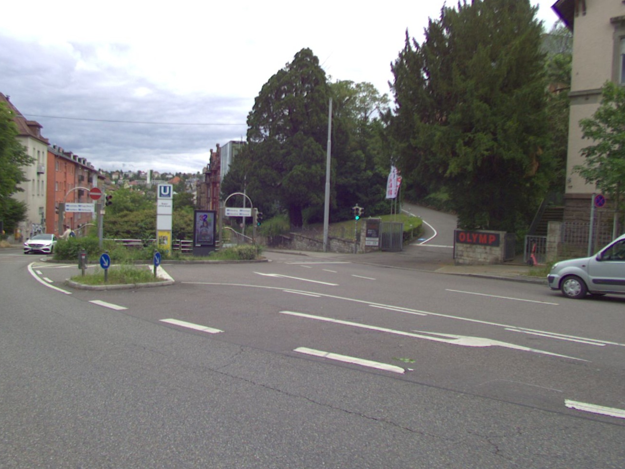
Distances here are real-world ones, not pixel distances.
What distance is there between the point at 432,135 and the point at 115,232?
18.3 m

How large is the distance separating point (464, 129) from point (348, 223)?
102 feet

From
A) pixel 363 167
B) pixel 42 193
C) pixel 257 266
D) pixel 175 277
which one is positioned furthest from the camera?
pixel 42 193

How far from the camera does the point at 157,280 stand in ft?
42.4

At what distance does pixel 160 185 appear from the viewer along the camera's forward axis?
75.2ft

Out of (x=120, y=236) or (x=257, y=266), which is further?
(x=120, y=236)

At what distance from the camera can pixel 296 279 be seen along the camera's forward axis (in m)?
15.5

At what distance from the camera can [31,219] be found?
53209mm

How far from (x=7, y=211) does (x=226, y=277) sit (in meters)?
41.7

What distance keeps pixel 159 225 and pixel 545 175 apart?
20.4 m

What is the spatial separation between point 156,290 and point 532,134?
697 inches

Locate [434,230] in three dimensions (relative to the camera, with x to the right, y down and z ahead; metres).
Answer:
(10.16, -0.34, 42.58)

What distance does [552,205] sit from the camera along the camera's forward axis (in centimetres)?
3024

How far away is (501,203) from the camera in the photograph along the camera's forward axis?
2502 cm

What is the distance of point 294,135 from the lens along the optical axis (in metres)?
52.1

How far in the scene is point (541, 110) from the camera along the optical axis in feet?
75.8

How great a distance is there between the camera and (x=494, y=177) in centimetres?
2590

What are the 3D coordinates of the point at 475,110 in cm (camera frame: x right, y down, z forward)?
(672, -507, 2100)

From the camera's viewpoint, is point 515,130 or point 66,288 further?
point 515,130

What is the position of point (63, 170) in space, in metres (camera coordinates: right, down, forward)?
(-39.59, -9.90, 72.23)

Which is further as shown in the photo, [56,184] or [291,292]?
[56,184]

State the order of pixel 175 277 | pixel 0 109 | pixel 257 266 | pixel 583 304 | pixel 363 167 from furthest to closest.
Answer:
1. pixel 363 167
2. pixel 0 109
3. pixel 257 266
4. pixel 175 277
5. pixel 583 304

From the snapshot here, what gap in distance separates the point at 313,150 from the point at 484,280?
108ft
